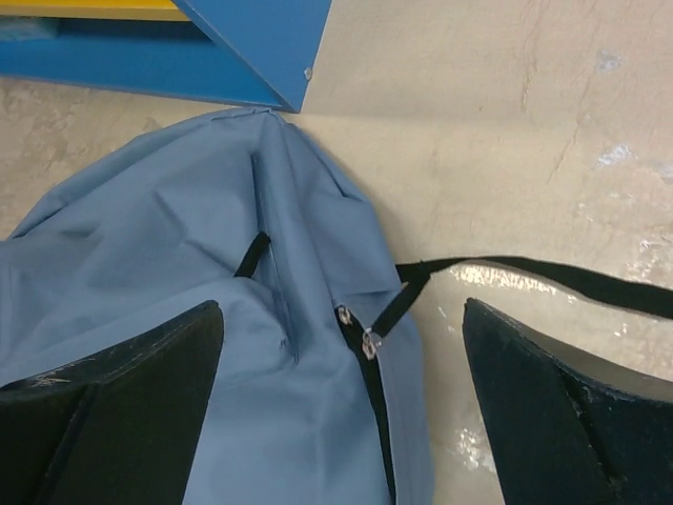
Along where the gripper points, the separation between its tips and the black strap seen at column 638, row 297 is 2.7 inches.
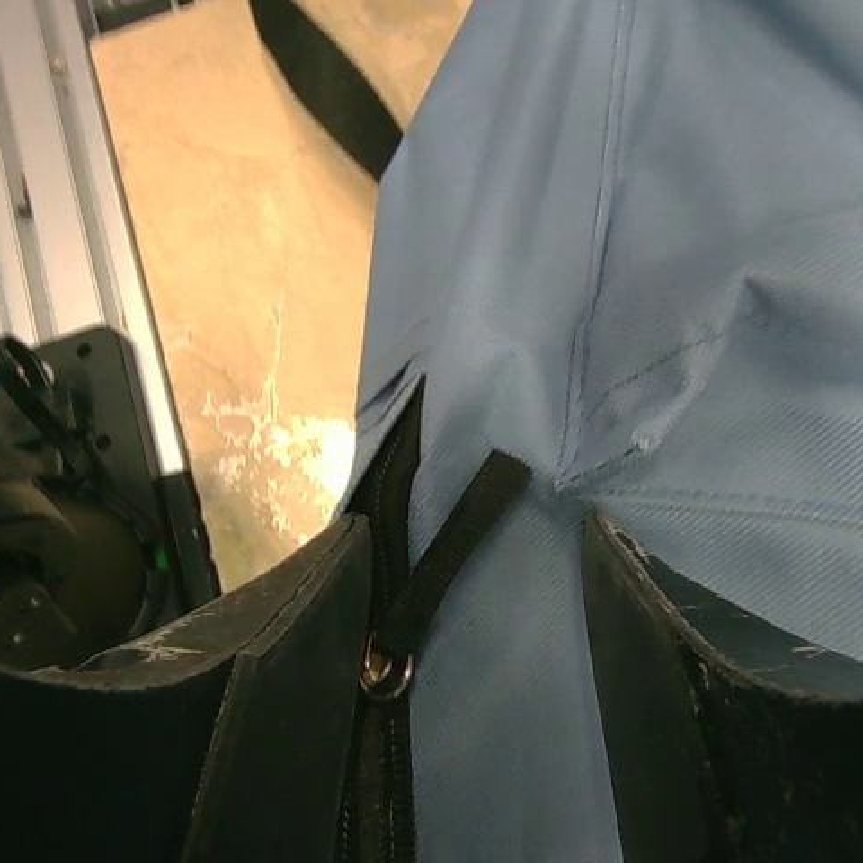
Along where the gripper points, the separation between its tips and the black strap seen at column 328, row 81 is 9.0 inches.
